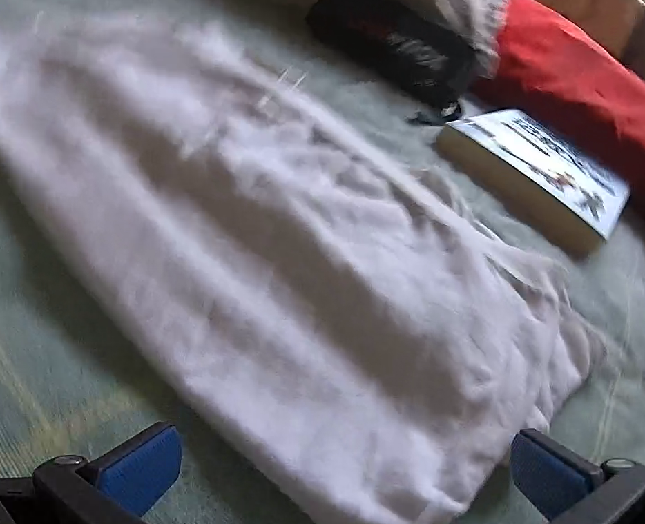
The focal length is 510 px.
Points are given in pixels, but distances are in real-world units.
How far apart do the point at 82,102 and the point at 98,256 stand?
13.9 centimetres

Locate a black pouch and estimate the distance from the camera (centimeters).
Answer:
(393, 38), 55.8 centimeters

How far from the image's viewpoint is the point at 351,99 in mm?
471

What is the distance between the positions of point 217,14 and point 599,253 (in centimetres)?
48.1

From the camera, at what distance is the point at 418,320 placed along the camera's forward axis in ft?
0.760

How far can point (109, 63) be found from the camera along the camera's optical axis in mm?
327

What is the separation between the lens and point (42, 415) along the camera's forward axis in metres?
0.151

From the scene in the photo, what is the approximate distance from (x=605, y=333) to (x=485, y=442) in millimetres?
202

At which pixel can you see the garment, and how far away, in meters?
(262, 252), 0.248 meters

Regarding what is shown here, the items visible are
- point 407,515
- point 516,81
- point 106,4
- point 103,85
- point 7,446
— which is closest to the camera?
point 7,446

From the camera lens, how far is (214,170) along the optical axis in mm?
274

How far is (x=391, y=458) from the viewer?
0.183 meters

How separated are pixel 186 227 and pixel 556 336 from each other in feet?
0.698

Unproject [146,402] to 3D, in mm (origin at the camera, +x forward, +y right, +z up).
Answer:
(170, -63, -49)

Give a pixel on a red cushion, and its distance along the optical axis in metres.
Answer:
(608, 93), 0.696 metres

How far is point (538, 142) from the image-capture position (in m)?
0.552

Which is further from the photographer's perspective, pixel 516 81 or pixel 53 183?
pixel 516 81

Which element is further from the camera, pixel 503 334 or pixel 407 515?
pixel 503 334

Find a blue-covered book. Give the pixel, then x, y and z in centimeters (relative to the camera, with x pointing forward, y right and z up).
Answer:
(538, 176), at (45.7, 20.5, 8.5)

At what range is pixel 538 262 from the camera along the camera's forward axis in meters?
0.326

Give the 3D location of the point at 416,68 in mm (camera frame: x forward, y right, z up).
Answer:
(549, 103, 221)
